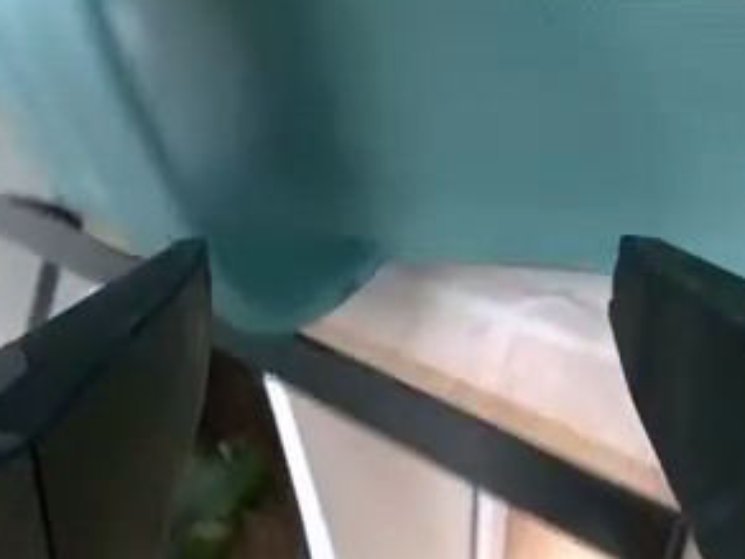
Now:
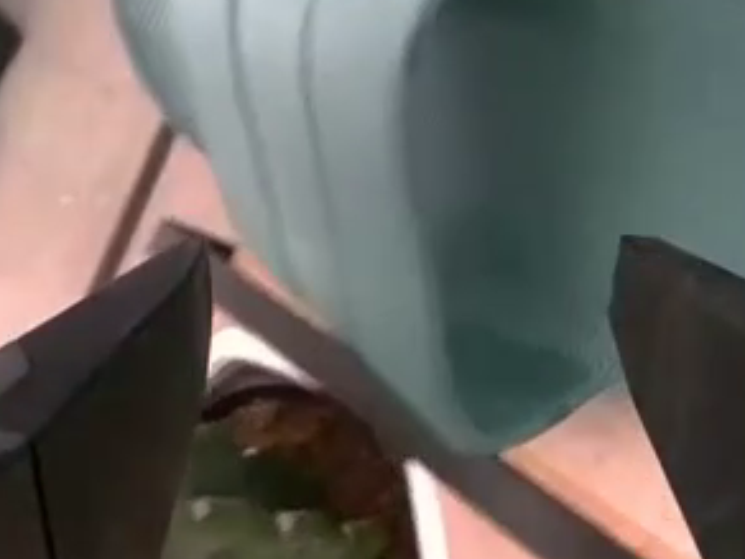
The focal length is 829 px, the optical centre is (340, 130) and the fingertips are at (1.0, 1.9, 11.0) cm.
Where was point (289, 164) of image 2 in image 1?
[47, 99]
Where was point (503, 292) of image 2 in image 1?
[280, 193]
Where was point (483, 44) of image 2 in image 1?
out of view
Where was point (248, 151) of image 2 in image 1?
[23, 100]
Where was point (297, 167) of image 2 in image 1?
[51, 99]
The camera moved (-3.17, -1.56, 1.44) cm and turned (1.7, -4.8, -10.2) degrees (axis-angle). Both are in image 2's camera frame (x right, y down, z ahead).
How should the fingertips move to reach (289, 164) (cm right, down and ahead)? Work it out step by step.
Same point in image 1: (47, 99)
Lens distortion: small
Corrected for the turn = (47, 99) rotated by (-1.7, 4.8, 10.2) degrees = (131, 80)
Shift in x = 131 - 289 = -158 px
Pixels from centre = 131 - 340 = -209 px
Depth = (focal length × move right - pixels from centre × move ahead) / shift = (829 × (-3.17) - (-209) × 1.44) / (-158) = (-2627.93 - (-300.96)) / (-158) = -2326.97 / (-158) = 14.7 cm
Right of the camera = (x - centre x) × depth / focal length = (289 - 340) × 14.7 / 829 = -0.9 cm
Down from the camera = (y - centre y) × depth / focal length = (164 - 130) × 14.7 / 829 = 0.6 cm
Offset = (right, down, depth) - fingertips = (-0.9, 0.6, 14.7) - (1.0, 1.9, 11.0) = (-1.9, -1.3, 3.7) cm
Would closing now pinch that exact spot? no
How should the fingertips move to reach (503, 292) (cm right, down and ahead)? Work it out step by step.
Same point in image 1: (280, 193)
Lens distortion: small
Corrected for the turn = (280, 193) rotated by (-1.7, 4.8, 10.2) degrees = (337, 212)
Shift in x = 337 - 503 = -166 px
Pixels from centre = 337 - 340 = -3 px
Depth = (focal length × move right - pixels from centre × move ahead) / shift = (829 × (-3.17) - (-3) × 1.44) / (-166) = (-2627.93 - (-4.32)) / (-166) = -2623.61 / (-166) = 15.8 cm
Right of the camera = (x - centre x) × depth / focal length = (503 - 340) × 15.8 / 829 = 3.1 cm
Down from the camera = (y - centre y) × depth / focal length = (292 - 130) × 15.8 / 829 = 3.1 cm
Offset = (right, down, depth) - fingertips = (3.1, 3.1, 15.8) - (1.0, 1.9, 11.0) = (2.1, 1.2, 4.8) cm
Would closing now pinch that exact spot? no
